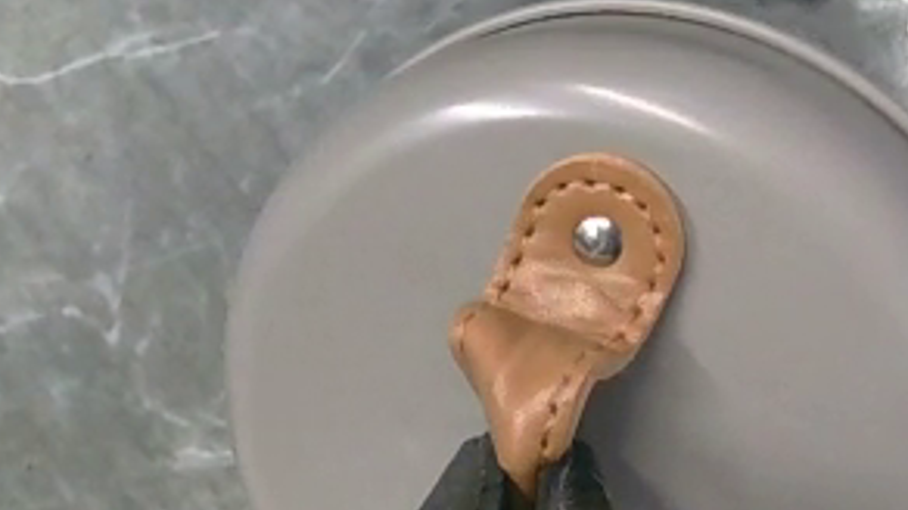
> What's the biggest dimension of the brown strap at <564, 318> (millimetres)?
33 mm
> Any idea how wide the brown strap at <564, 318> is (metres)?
0.019 m
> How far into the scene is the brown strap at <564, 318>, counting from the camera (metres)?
0.136 m
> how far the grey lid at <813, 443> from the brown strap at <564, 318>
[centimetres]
3.2 cm
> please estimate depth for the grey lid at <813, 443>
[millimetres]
139 mm
